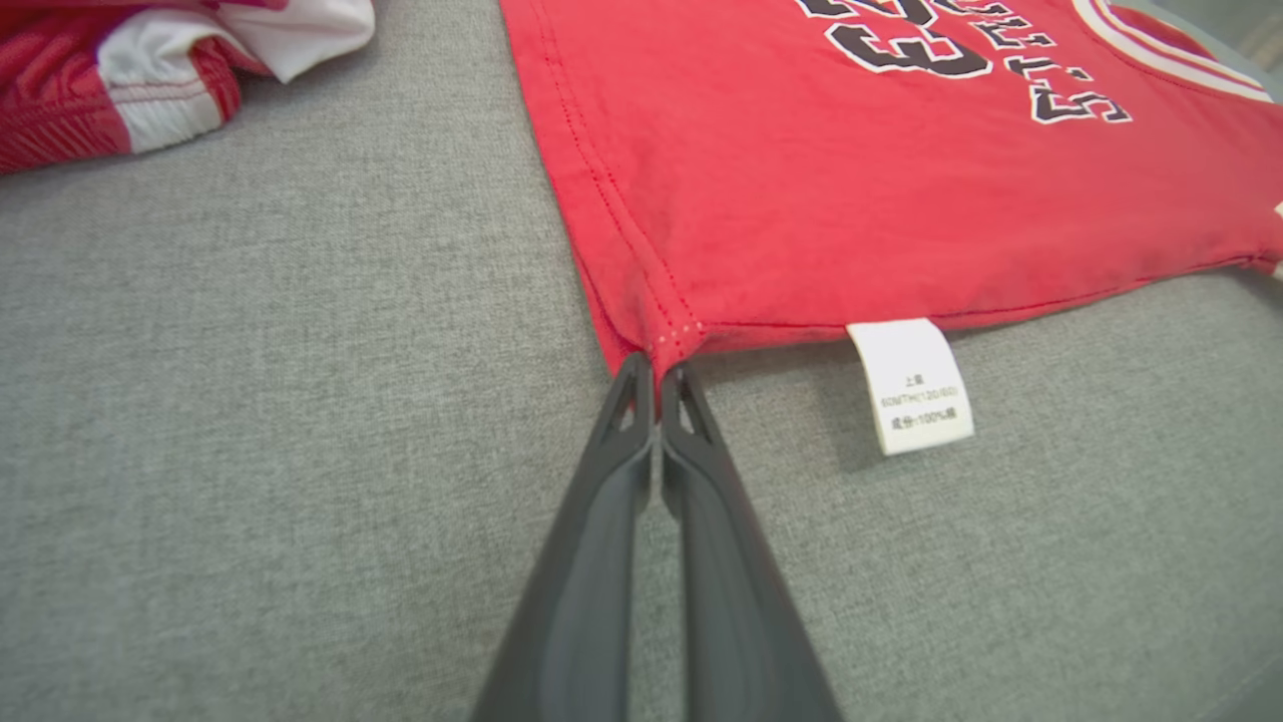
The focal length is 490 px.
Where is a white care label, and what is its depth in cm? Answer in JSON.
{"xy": [909, 383], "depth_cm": 11.0}
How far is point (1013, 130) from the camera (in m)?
0.20
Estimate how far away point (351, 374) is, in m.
0.11
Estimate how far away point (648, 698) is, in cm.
9.3
